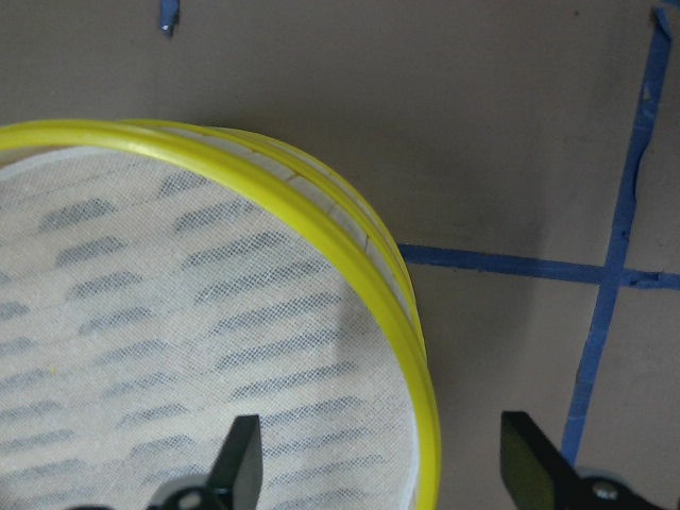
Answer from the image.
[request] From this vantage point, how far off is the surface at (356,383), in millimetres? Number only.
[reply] 188
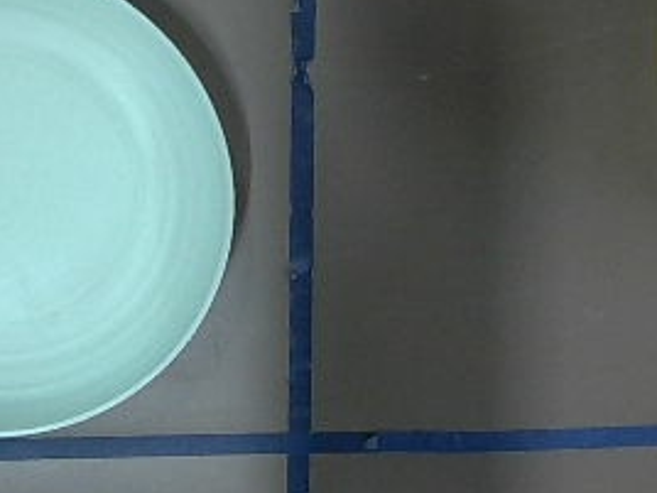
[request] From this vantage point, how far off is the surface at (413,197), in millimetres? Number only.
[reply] 499
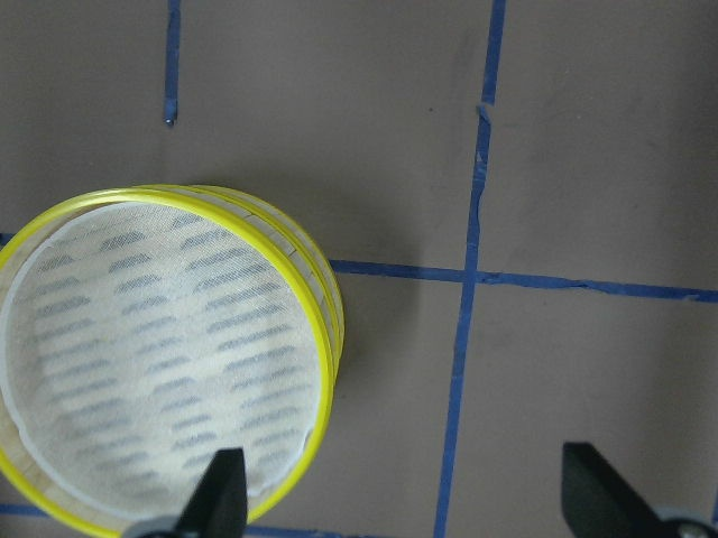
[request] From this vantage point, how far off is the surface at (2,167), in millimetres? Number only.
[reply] 412
